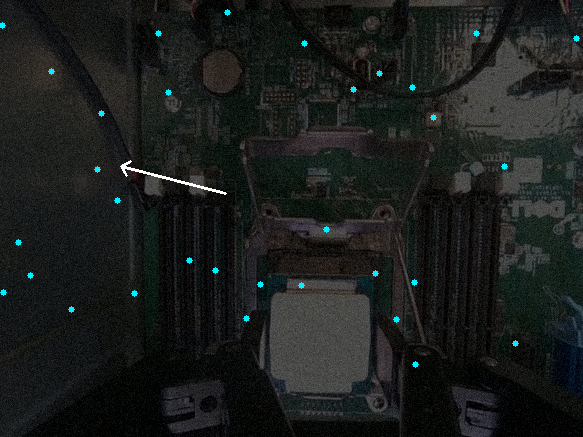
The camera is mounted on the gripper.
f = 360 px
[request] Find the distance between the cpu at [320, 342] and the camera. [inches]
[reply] 5.5 inches
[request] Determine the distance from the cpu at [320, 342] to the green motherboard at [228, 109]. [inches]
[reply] 4.6 inches
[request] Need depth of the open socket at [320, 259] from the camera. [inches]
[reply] 6.7 inches
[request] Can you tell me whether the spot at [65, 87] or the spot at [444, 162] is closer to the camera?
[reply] the spot at [65, 87]
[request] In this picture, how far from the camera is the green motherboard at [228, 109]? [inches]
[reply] 6.9 inches
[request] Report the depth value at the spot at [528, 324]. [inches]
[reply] 6.8 inches
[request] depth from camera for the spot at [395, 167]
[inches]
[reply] 6.8 inches
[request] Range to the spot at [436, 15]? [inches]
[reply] 6.5 inches
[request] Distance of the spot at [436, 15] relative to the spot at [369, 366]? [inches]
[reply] 6.3 inches
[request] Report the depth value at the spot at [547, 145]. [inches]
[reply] 6.6 inches
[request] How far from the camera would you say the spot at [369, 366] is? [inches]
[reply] 5.5 inches
